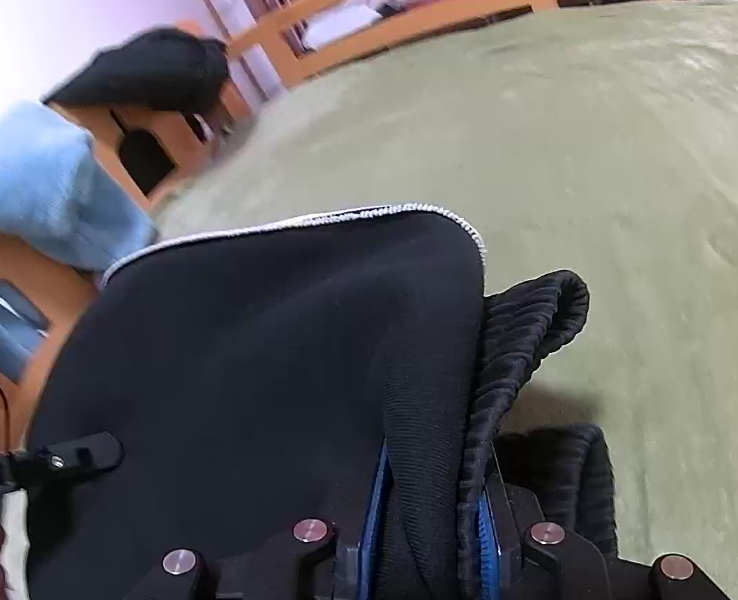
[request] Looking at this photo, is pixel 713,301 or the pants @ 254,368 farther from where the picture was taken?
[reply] pixel 713,301
